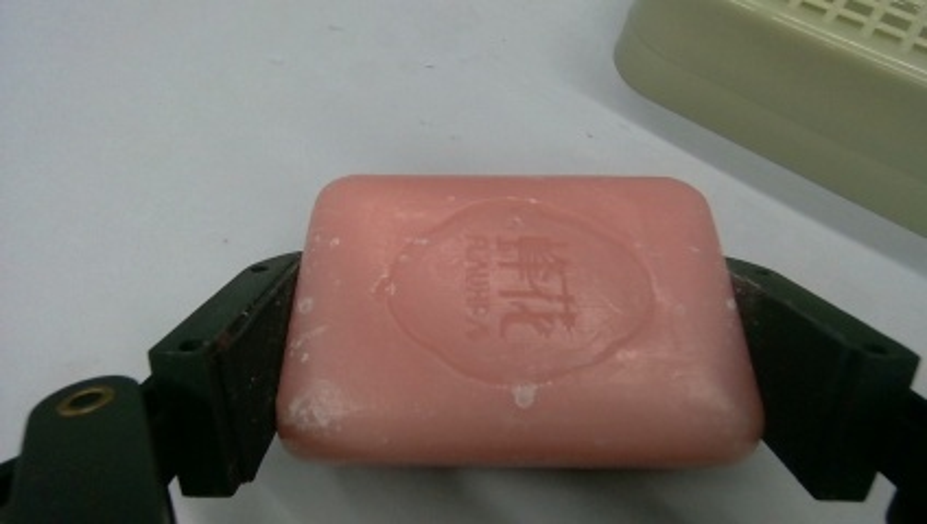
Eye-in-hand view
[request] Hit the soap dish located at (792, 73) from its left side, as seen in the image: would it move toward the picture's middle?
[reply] No
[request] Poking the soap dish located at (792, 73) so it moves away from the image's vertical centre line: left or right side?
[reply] Left
